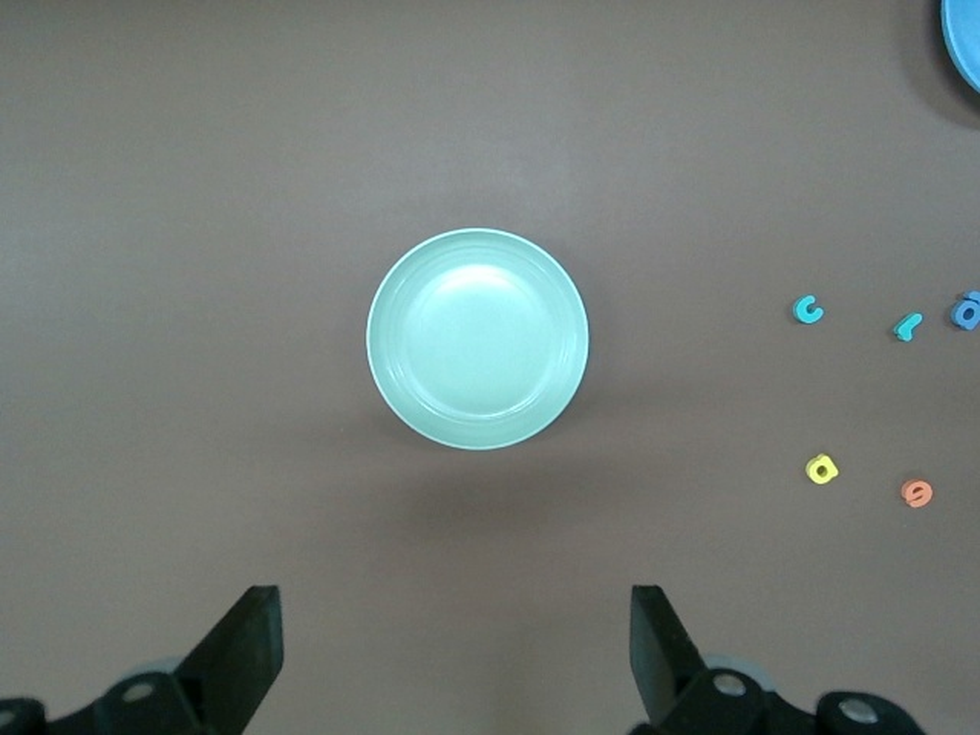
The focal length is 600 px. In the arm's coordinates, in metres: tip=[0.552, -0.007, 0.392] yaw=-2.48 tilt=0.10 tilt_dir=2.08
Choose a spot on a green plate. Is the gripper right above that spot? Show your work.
Green plate: pixel (478, 339)
Spot straight below the gripper: (489, 363)
Offset right in the picture ≈ -0.010 m
Offset up in the picture ≈ 0.023 m
Picture right, in the arm's axes = (cos(yaw), sin(yaw)) = (cos(-2.48), sin(-2.48)) = (-0.789, -0.614)
Picture up, in the arm's axes = (-sin(yaw), cos(yaw)) = (0.614, -0.789)
Move = offset right × picture right + offset up × picture up = -0.010 × (-0.789, -0.614) + 0.023 × (0.614, -0.789) = (0.022, -0.012) m
New position = tip + move = (0.552, -0.007) + (0.022, -0.012) = (0.574, -0.019) m
Distance to move = √(0.022² + (-0.012)²) = 0.025 m
Lined up (within 0.02 m)? 0.025 ≥ 0.02, so no
